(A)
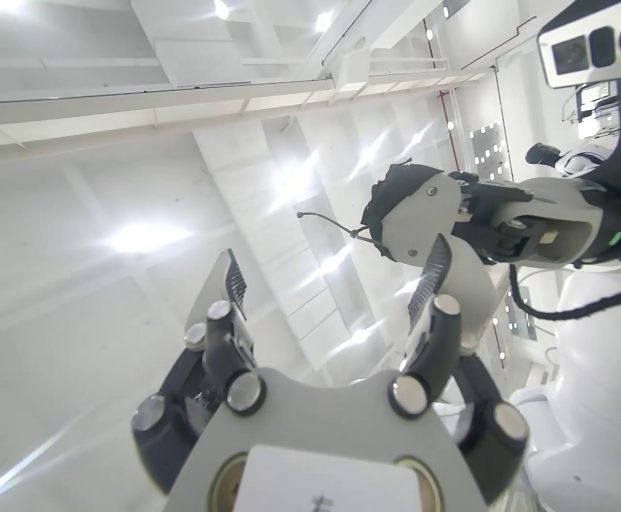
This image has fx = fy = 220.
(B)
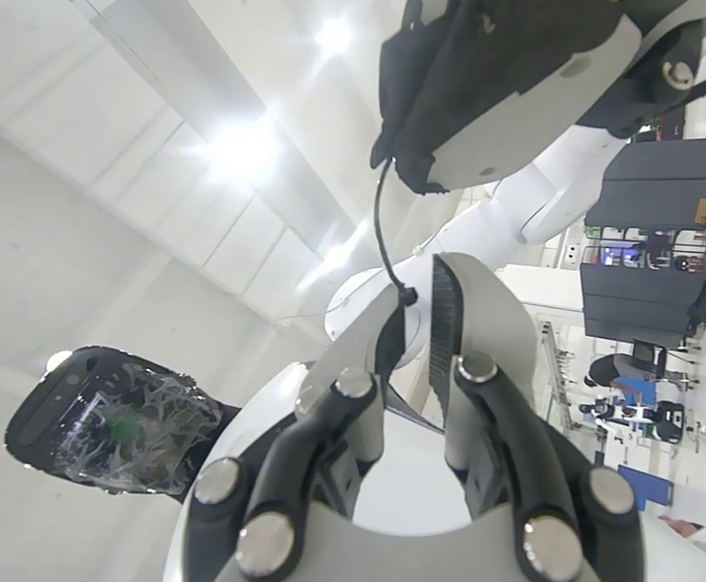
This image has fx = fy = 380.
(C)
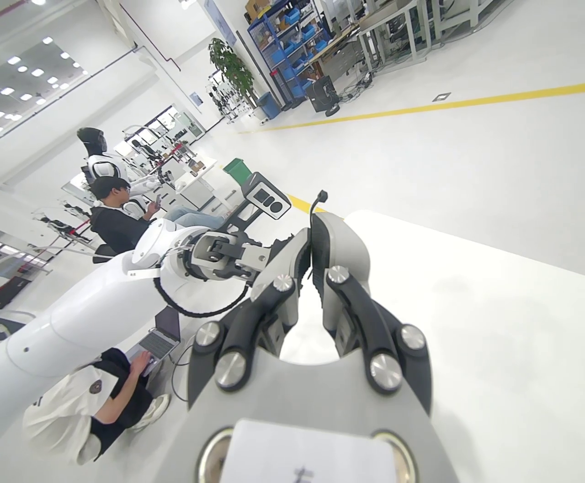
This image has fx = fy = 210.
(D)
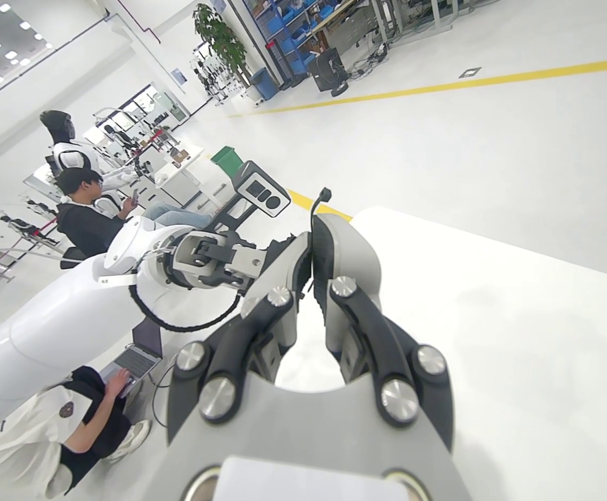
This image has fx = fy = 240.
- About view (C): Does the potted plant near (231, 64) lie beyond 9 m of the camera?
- Nope.
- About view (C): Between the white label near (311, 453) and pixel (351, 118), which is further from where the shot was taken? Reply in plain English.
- Given pixel (351, 118) and the white label near (311, 453), the farther one from the lens is pixel (351, 118).
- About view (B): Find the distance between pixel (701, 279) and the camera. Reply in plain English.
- The camera's distance to pixel (701, 279) comes out to 3.42 m.
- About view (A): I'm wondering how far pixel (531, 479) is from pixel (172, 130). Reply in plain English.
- The direct distance between pixel (172, 130) and pixel (531, 479) works out to 5.28 m.
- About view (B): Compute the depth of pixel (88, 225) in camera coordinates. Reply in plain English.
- Pixel (88, 225) appears at a camera distance of 4.00 m.
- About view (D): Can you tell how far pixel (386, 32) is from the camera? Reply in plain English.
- The depth of pixel (386, 32) is 3.09 m.
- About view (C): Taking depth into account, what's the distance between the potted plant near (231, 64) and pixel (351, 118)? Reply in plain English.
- Measured point to point, the potted plant near (231, 64) and pixel (351, 118) are 3.27 m apart.
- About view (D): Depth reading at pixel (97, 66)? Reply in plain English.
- Relative to the camera, pixel (97, 66) sits at a depth of 4.51 m.
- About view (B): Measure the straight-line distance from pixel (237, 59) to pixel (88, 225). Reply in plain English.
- The estimated distance from pixel (88, 225) to pixel (237, 59) is 2.17 m.
